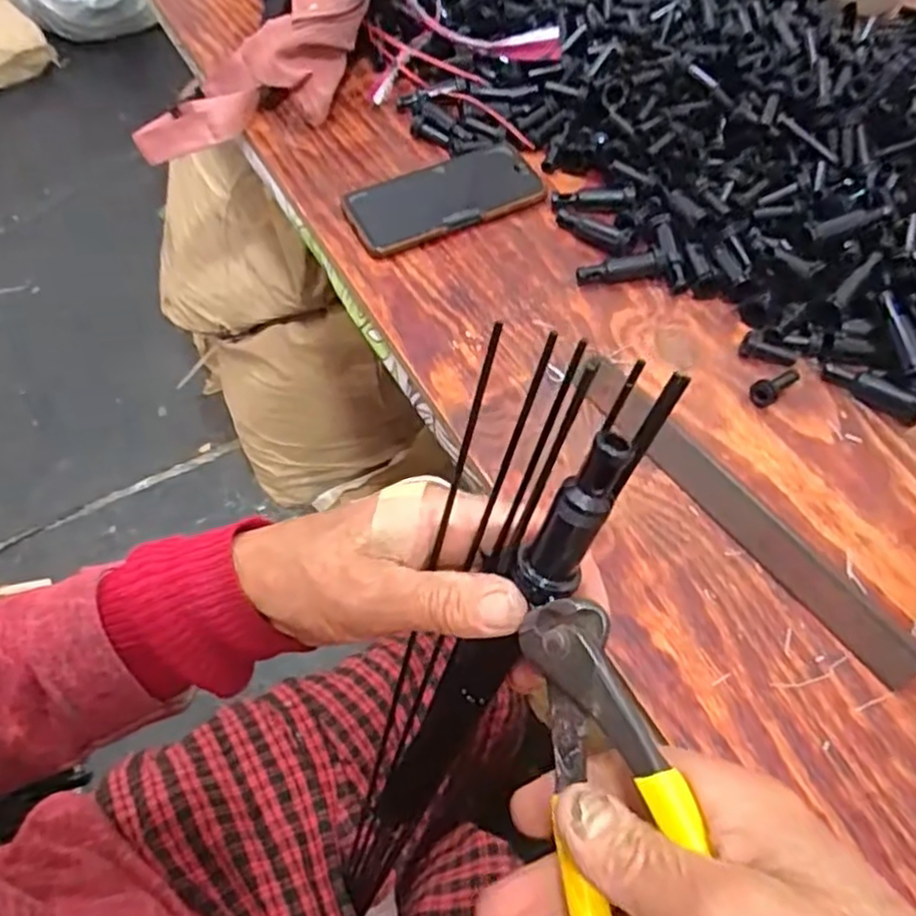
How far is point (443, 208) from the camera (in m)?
0.59
